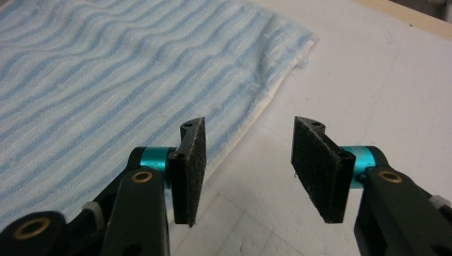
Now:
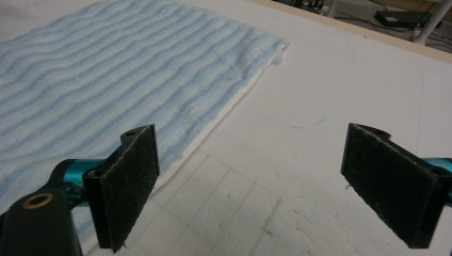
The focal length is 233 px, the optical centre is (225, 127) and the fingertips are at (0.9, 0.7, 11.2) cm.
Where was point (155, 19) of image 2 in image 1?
[153, 3]
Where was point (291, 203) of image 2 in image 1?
out of view
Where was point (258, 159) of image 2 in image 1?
[277, 200]
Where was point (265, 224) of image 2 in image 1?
out of view
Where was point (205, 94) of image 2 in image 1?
[218, 112]
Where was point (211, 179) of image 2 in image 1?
[221, 226]
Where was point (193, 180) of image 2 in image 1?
[200, 228]
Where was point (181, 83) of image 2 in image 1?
[189, 98]
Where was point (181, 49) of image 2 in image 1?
[190, 48]
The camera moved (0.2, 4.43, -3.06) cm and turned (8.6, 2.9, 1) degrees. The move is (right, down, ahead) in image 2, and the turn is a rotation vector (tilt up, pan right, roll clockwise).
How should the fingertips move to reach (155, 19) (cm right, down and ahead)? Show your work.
Same point in image 1: (153, 3)
Lens distortion: small
Without the rotation = (153, 3) rotated by (-8.6, -2.9, -1) degrees = (143, 45)
Disparity in y = 45 − 19 = 26 px
Pixels from centre = 45 − 127 = -82 px
Depth = (focal length × move down − pixels from centre × move ahead) / disparity = (233 × 4.43 − (-82) × (-3.06)) / 26 = (1032.19 − 250.92) / 26 = 781.27 / 26 = 30.0 cm
Right of the camera ≈ -9.2 cm
Down from the camera ≈ -14.0 cm
From the fingertips = (right, down, depth) − fingertips = (-9.2, -14.0, 30.0) − (0.9, 0.7, 11.2) = (-10.1, -14.7, 18.8) cm
Between the fingers? no
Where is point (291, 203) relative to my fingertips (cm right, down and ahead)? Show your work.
Same point in image 1: out of view, so can't triangulate
Depth by eye ≈ 15.0 cm
Right of the camera = (x − centre x) × depth / focal length = (291 − 225) × 15.0 / 233 = 4.2 cm
Down from the camera = (y − centre y) × depth / focal length = (203 − 127) × 15.0 / 233 = 4.9 cm
From the fingertips = (right, down, depth) − fingertips = (4.2, 4.9, 15.0) − (0.9, 0.7, 11.2) = (3.3, 4.2, 3.8) cm
Between the fingers? no
